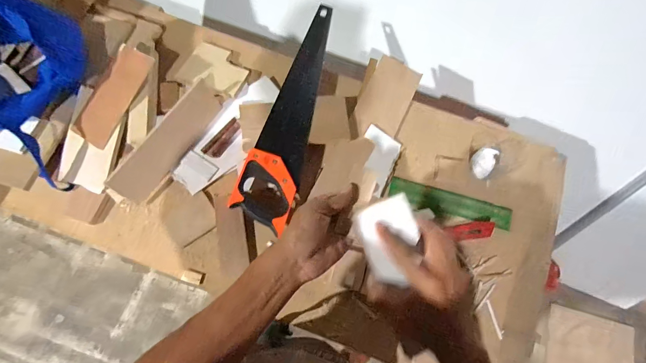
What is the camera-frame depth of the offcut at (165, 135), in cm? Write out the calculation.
Edges: (217, 90), (120, 196)
True span across the view ~ 26.8 cm
Apparent span = sqrt((217 - 120)**2 + (196 - 90)**2) = 144 px
Focal length ~ 330 px
Depth = focal length * true span / apparent span = 330 * 26.8 / 144 = 61.4 cm
